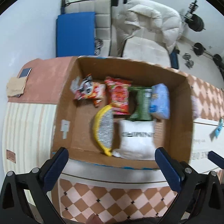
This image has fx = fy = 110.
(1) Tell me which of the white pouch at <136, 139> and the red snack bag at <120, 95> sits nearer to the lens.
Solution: The white pouch.
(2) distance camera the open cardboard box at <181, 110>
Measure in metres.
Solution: 0.276 metres.
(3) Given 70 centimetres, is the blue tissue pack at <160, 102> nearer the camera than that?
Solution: Yep.
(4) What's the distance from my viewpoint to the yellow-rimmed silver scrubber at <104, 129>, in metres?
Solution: 0.267 metres.
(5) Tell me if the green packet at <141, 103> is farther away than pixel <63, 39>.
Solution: Nope.
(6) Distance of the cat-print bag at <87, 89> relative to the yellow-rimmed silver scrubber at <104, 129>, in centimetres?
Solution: 11.5 centimetres.
